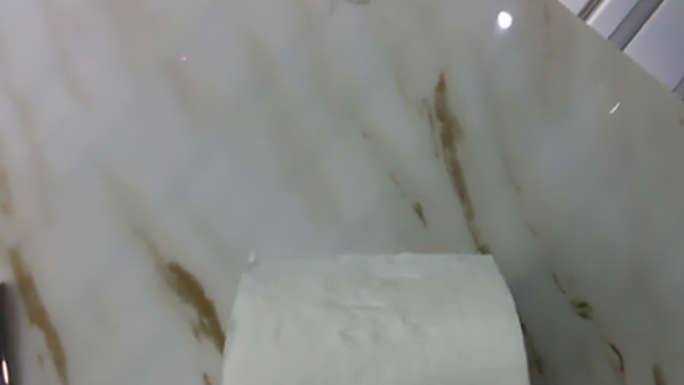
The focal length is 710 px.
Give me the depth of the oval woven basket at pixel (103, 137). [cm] No oval woven basket in this image
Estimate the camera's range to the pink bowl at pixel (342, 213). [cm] Not in view
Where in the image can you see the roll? (376, 328)
